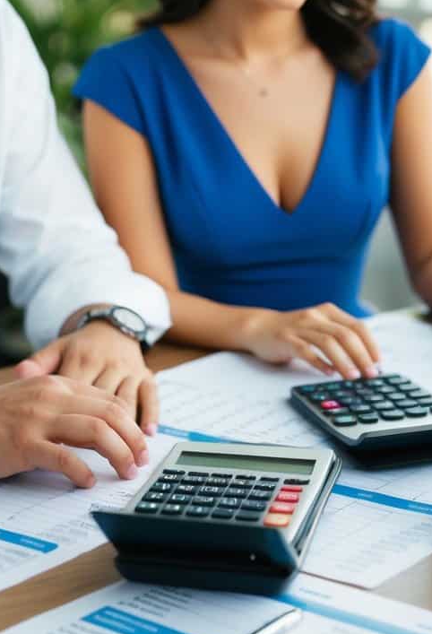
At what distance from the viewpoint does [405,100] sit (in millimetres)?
2065

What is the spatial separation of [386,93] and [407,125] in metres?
0.06

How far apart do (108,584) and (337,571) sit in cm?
17

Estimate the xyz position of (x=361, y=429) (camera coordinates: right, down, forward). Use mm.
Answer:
(136, 105, 1152)

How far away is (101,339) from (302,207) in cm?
69

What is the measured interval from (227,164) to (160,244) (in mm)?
194

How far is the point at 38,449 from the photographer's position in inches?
42.6

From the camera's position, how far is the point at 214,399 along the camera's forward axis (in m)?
1.33

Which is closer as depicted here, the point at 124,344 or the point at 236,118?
the point at 124,344

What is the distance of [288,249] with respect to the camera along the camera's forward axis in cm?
202

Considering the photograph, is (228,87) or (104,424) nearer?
(104,424)

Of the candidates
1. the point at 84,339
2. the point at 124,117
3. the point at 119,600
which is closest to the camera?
the point at 119,600

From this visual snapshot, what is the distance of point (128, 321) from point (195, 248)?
554 mm

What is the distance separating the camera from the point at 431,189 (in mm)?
2007

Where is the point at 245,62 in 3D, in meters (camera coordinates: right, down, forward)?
(0.05, -0.43, 2.05)

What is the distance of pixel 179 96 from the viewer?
2.01 meters

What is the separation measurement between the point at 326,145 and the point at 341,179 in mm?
61

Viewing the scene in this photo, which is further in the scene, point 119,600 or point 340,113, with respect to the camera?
point 340,113

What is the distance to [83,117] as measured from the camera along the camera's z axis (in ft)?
6.64

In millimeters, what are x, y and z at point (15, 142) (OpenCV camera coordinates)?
(-280, -245, 1706)

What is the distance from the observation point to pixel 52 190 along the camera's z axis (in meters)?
1.70

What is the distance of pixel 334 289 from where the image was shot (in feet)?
6.85

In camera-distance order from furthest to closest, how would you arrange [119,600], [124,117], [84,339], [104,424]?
1. [124,117]
2. [84,339]
3. [104,424]
4. [119,600]
